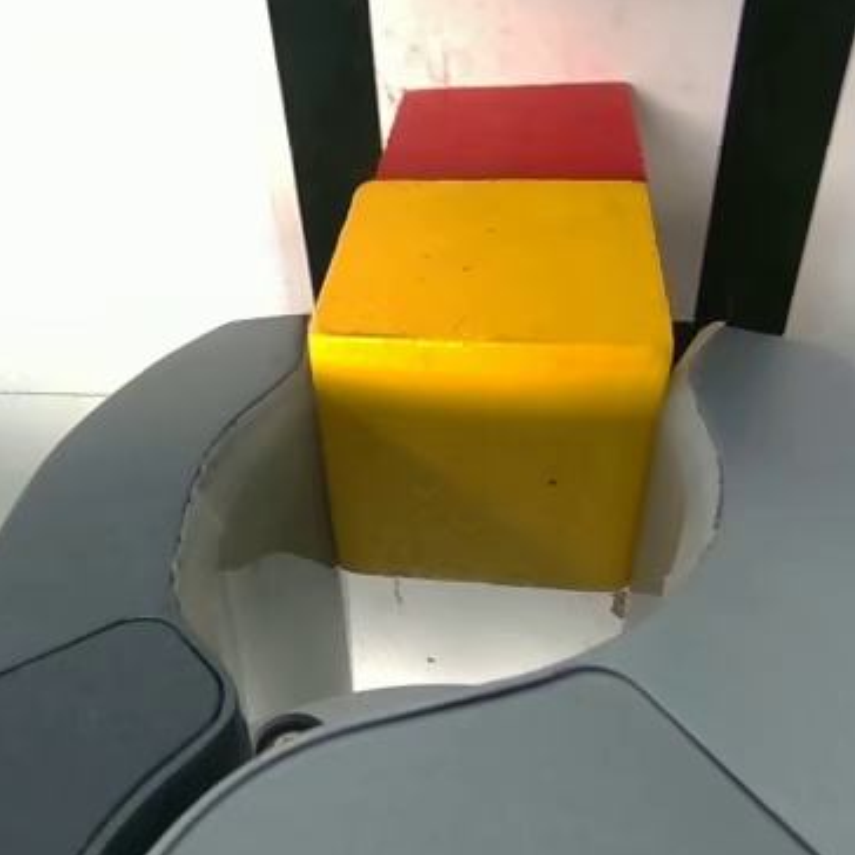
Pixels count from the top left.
object width the yellow cube - 3.8 cm
est. length of the yellow cube - 5.4 cm
